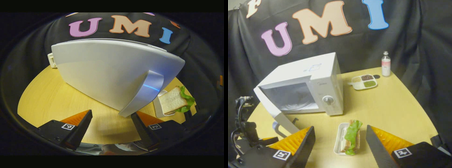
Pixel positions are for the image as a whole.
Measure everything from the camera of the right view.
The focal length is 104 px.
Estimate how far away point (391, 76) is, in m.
0.662
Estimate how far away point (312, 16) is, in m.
0.541
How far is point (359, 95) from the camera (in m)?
0.578
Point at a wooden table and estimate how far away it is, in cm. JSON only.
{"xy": [391, 108], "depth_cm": 44.0}
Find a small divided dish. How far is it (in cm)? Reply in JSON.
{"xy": [364, 81], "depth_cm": 65.7}
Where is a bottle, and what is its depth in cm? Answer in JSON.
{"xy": [385, 63], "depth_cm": 61.6}
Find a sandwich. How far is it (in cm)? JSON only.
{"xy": [351, 134], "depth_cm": 26.5}
